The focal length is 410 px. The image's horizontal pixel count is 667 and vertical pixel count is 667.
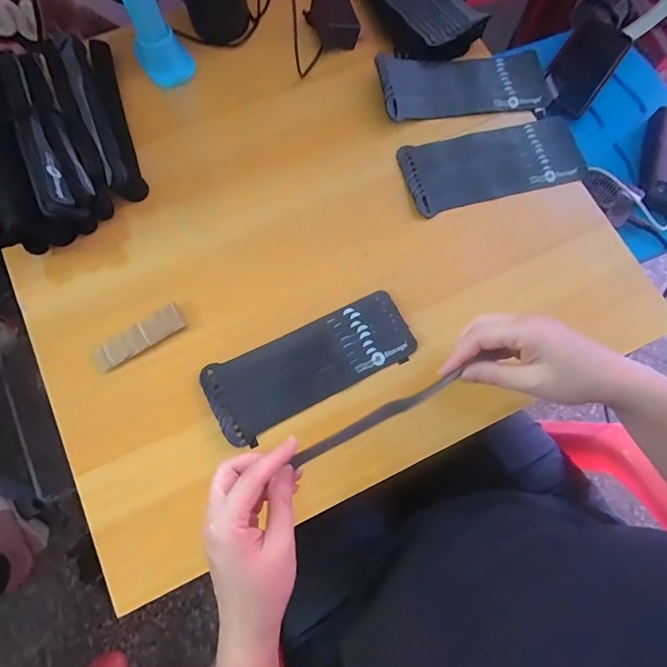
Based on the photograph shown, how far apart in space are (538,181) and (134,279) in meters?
0.455

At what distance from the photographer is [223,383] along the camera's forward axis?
386mm

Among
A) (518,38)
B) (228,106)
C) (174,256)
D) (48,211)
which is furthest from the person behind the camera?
(518,38)

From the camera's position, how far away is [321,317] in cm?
40.6

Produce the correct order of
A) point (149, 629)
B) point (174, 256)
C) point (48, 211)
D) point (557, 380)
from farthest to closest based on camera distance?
point (149, 629) → point (174, 256) → point (48, 211) → point (557, 380)

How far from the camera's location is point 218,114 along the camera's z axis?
485mm

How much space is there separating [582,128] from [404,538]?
67.2cm

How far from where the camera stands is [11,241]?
395mm

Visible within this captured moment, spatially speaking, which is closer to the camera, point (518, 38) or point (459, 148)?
point (459, 148)

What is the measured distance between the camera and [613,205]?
0.525m

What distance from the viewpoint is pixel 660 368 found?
3.325 ft

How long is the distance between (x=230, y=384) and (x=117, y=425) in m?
0.108

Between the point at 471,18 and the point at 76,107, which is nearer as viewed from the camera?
the point at 76,107

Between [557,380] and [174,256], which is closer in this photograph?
[557,380]

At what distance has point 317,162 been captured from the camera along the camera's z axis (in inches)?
17.61

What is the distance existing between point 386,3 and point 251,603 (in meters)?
0.666

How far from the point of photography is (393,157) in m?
0.465

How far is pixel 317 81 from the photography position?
491 mm

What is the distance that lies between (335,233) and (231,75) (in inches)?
10.23

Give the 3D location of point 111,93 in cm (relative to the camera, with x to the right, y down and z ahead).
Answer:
(-25.9, -27.9, 47.7)

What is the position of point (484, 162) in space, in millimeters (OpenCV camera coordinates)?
(165, -188, 451)

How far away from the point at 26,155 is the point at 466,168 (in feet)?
1.470

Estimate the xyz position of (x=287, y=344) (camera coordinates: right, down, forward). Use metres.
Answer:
(-0.045, 0.011, 0.405)
